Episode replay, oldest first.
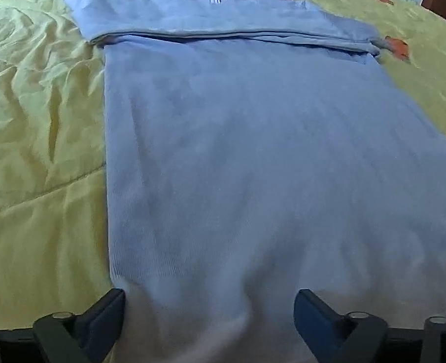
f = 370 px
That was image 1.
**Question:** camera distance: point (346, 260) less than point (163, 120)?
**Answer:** Yes.

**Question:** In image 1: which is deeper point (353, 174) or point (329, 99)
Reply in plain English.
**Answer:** Point (329, 99), I'd say.

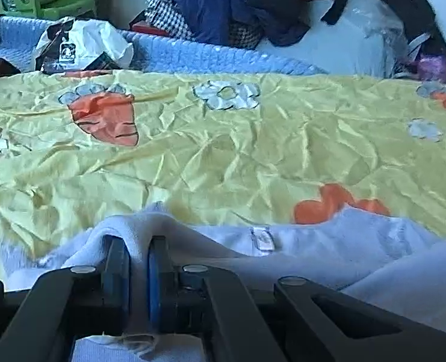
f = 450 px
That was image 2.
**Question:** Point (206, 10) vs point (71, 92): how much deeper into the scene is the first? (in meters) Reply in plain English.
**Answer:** Point (206, 10) sits 0.811 meters further back.

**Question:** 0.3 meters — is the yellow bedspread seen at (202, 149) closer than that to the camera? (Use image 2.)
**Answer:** No.

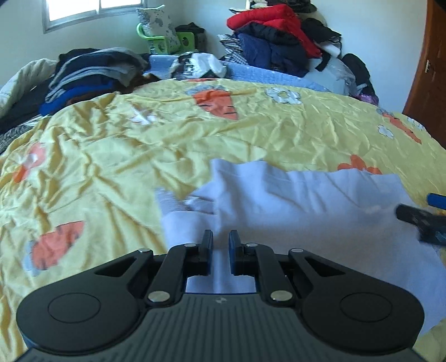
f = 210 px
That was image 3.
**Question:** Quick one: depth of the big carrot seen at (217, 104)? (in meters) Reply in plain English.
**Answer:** The camera is 0.399 meters from the big carrot seen at (217, 104).

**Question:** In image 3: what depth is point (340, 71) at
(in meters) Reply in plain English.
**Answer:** Maybe 1.176 meters.

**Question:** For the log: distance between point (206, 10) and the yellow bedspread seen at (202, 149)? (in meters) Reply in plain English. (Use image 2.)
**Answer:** Close to 1.063 meters.

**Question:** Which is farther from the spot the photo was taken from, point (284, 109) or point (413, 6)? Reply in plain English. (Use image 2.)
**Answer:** Point (413, 6) is more distant.

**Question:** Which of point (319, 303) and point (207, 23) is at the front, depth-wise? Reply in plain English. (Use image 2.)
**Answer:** Point (319, 303), by the look of it.

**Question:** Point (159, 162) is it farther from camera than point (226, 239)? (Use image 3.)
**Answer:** Yes.

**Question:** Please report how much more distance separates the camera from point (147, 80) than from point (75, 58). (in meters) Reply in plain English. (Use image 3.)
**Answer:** Something like 0.161 meters.

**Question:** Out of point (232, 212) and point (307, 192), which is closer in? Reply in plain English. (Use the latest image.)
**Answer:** Point (232, 212).

